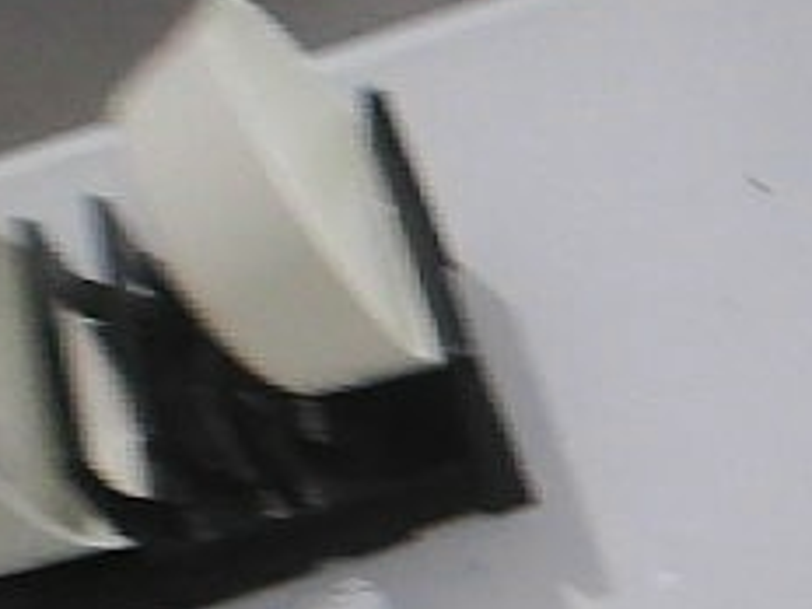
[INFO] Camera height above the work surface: 18.4 inches.
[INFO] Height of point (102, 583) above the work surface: 0.8 inches.
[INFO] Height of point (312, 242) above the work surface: 5.0 inches.
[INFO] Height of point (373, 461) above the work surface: 1.0 inches.
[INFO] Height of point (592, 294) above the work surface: 0.0 inches.
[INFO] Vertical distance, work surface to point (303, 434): 1.0 inches.
